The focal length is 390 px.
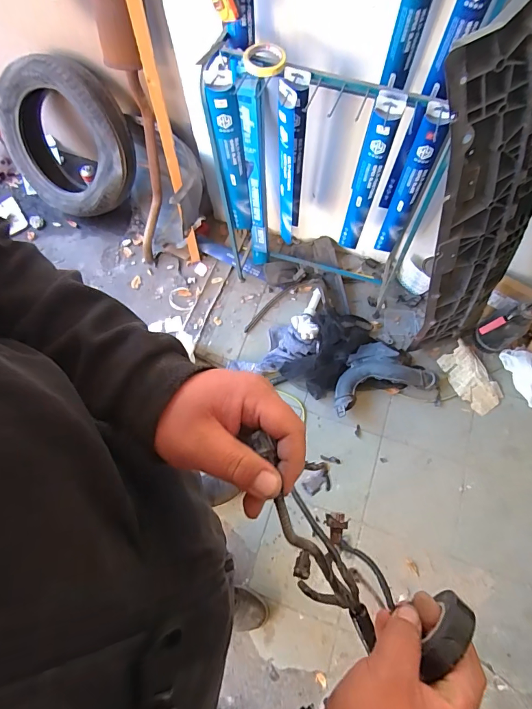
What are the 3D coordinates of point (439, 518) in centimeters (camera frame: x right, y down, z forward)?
(59.4, 54.2, 131.4)

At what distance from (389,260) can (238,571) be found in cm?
126.8

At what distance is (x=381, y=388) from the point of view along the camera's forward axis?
1457 millimetres

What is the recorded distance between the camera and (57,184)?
1.657 m

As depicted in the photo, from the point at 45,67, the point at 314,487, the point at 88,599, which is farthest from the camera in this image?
the point at 45,67

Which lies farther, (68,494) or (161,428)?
(161,428)

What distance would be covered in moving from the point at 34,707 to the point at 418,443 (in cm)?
138.6

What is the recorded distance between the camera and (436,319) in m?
1.322

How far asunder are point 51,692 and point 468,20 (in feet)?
3.707

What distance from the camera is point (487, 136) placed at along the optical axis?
2.587 feet

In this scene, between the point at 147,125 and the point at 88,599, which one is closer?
the point at 88,599

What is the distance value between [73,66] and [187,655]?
1834 mm

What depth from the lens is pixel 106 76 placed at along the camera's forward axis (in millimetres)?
1414

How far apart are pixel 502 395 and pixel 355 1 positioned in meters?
1.325

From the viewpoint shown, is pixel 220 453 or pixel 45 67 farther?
pixel 45 67

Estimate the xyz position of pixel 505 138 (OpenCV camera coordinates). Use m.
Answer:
(0.523, -0.474, 0.787)

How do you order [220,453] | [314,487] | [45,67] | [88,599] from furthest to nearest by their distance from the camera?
[45,67], [314,487], [220,453], [88,599]

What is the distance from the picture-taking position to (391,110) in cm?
80.6

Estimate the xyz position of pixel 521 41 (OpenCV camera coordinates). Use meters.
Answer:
(0.453, -0.556, 0.629)

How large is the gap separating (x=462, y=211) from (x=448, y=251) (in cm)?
12.0

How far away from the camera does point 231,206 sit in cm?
123.2

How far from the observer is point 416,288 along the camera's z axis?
5.043 ft

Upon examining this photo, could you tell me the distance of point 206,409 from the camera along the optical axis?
0.284 meters
